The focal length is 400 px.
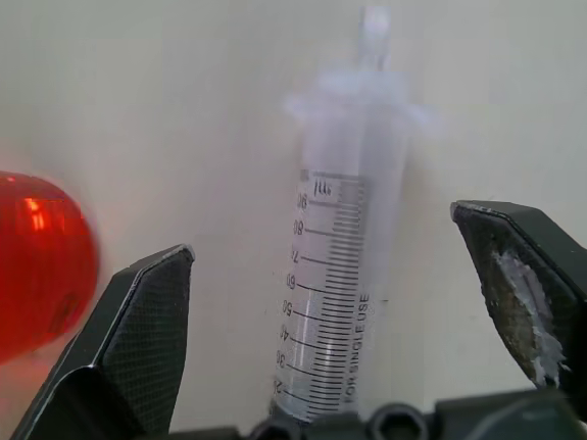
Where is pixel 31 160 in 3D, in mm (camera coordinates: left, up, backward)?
(115, 26, -174)

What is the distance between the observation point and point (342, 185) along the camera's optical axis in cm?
12.5

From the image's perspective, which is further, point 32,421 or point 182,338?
point 182,338

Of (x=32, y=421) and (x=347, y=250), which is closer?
(x=32, y=421)

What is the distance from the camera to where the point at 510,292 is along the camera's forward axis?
78mm

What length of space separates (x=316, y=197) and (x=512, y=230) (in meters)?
0.06

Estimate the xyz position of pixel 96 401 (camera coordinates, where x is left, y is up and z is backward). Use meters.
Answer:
(0.030, -0.028, -0.061)

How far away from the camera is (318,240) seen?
0.419 ft

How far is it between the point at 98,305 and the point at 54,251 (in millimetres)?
102

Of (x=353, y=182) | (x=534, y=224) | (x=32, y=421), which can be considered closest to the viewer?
(x=32, y=421)

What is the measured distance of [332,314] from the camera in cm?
12.9

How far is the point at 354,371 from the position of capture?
132 mm

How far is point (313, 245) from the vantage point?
0.421ft

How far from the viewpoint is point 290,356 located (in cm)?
13.3

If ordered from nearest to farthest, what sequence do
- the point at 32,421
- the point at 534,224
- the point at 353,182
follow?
the point at 32,421, the point at 534,224, the point at 353,182

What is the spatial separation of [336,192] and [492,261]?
0.172 ft

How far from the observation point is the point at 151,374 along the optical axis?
73mm

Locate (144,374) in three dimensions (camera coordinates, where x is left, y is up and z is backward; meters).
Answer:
(0.026, -0.027, -0.070)

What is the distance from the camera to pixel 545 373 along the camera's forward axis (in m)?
0.07

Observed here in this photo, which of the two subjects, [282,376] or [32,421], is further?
[282,376]

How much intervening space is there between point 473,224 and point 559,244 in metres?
0.02

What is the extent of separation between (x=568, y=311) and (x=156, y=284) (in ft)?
0.24
